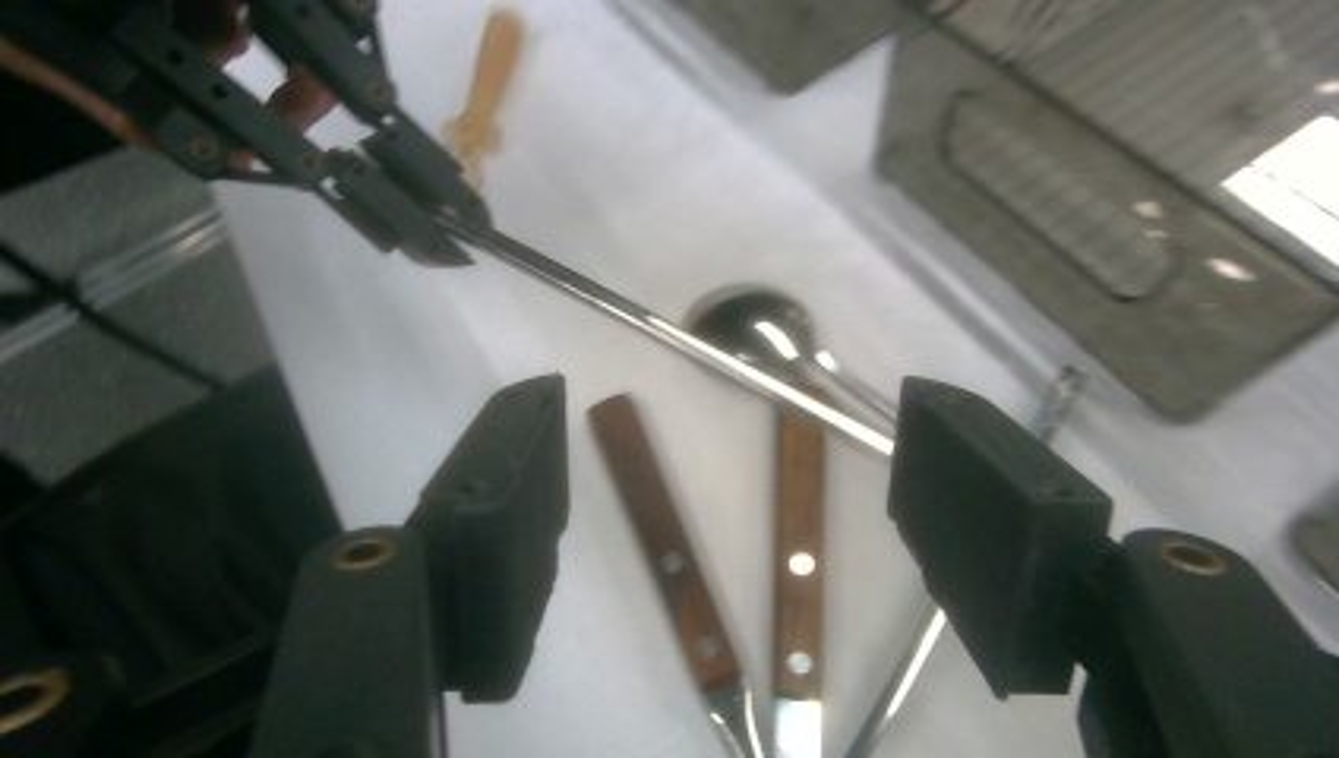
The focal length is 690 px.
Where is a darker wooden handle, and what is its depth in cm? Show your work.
Position in the image: (617, 421)
Edges: (607, 402), (720, 680)
Size in the image = √((720 − 607)² + (680 − 402)²) = 300 px
Real size ≈ 9.4 cm
Distance from the camera = focal length × real size / size in the image = 690 × 9.4 / 300 = 21.6 cm
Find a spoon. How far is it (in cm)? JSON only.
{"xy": [746, 320], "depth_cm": 24.5}
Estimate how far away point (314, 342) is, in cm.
27.4
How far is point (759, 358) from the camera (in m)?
0.241
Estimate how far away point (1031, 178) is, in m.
0.236
